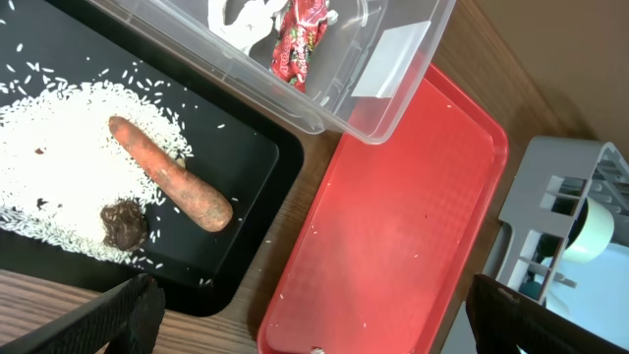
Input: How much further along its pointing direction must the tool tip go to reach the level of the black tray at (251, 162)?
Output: About 0.225 m.
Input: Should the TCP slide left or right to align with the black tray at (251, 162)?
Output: left
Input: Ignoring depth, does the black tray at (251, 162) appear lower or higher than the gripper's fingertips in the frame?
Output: Higher.
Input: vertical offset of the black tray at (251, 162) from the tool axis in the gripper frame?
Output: 0.056 m down.
